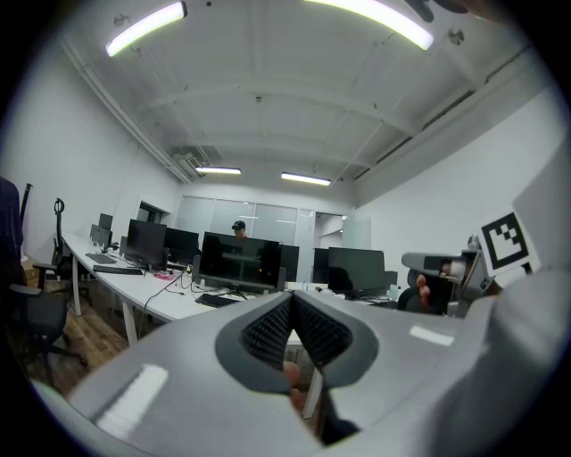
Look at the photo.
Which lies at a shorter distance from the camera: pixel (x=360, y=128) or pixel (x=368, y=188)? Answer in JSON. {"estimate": "pixel (x=360, y=128)"}
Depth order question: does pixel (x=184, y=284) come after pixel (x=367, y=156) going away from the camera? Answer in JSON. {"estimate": false}
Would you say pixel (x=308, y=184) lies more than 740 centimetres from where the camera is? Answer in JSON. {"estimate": false}
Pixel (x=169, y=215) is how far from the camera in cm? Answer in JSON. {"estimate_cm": 324}
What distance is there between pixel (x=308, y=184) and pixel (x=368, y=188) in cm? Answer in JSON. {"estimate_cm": 162}
